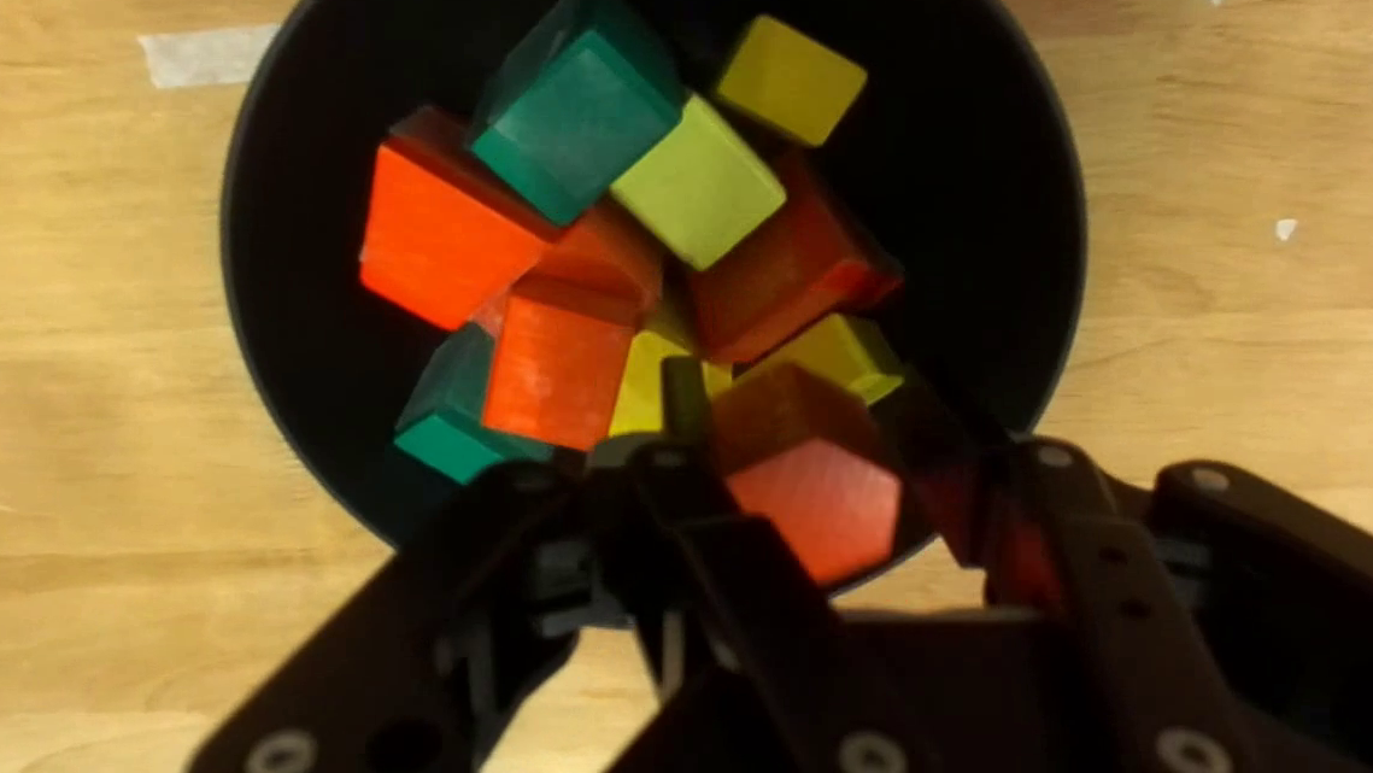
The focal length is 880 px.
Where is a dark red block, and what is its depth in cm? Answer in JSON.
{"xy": [781, 265], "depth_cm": 20.1}
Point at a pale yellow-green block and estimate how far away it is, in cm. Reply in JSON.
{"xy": [703, 188], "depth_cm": 19.8}
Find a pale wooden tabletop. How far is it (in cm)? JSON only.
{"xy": [53, 388], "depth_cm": 26.6}
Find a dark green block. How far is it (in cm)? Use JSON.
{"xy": [456, 437], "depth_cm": 20.6}
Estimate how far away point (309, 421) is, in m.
0.195
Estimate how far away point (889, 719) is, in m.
0.071
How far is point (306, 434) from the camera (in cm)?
19.4
